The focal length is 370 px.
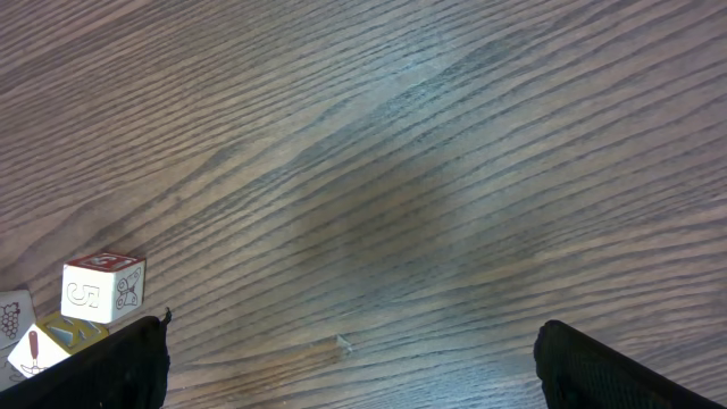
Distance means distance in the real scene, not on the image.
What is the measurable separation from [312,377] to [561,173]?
0.190 meters

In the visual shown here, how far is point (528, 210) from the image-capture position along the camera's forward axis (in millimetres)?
204

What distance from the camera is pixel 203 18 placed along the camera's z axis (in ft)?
0.690

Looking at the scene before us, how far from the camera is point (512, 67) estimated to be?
0.196 m

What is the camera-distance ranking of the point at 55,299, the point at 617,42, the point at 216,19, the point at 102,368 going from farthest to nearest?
the point at 55,299 → the point at 216,19 → the point at 617,42 → the point at 102,368

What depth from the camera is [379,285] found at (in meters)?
0.218

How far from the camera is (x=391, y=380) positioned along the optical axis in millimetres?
224

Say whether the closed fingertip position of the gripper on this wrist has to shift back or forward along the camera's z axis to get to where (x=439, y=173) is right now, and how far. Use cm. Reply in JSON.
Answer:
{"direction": "forward", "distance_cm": 11.2}

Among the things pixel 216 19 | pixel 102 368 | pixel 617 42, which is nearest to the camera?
pixel 102 368

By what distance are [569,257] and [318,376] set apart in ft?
0.540

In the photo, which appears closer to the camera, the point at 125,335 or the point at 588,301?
the point at 125,335

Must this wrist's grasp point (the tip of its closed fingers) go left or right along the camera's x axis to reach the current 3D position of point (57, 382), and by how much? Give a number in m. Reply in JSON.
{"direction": "left", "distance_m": 0.051}

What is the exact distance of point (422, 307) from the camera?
21.7cm

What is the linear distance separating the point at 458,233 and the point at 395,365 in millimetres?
89

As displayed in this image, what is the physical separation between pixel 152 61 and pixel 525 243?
0.241m

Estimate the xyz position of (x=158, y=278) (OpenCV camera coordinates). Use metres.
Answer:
(-0.128, 0.048, 0.232)

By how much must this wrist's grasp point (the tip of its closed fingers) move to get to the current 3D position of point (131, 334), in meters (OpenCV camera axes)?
(-0.050, -0.006, -0.015)

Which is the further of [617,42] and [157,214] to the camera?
[157,214]

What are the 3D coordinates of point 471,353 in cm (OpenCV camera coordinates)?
(6.6, 8.9, 21.7)

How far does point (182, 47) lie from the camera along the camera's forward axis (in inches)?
8.41

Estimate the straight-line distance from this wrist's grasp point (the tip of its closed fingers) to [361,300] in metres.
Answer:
0.128

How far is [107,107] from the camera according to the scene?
22.3 centimetres

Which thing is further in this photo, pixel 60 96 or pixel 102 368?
pixel 60 96

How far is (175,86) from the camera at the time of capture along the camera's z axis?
0.711 feet

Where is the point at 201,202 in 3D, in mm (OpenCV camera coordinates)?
(-96, 0, 224)

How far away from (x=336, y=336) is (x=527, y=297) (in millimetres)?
114

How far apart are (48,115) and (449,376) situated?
29.5 centimetres
